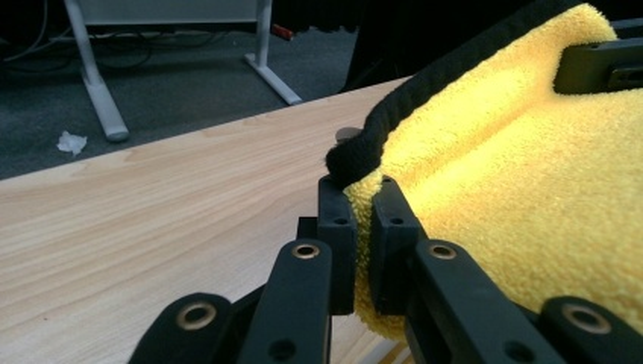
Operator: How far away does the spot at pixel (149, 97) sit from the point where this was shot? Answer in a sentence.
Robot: In camera coordinates, the spot at pixel (149, 97) has a depth of 53.5 in.
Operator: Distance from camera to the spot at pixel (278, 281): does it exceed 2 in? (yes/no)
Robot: Yes.
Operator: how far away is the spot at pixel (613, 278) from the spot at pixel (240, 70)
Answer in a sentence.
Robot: Taking depth into account, the spot at pixel (240, 70) and the spot at pixel (613, 278) are 69.7 in apart.
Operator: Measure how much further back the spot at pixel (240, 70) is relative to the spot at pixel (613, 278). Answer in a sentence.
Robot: Measured from the camera, the spot at pixel (240, 70) sits behind the spot at pixel (613, 278) by 63.0 in.
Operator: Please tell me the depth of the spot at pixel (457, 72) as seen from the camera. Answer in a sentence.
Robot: Looking through the camera, the spot at pixel (457, 72) is about 5.0 in away.
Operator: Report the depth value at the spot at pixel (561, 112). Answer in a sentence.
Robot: The spot at pixel (561, 112) is at a depth of 5.4 in.
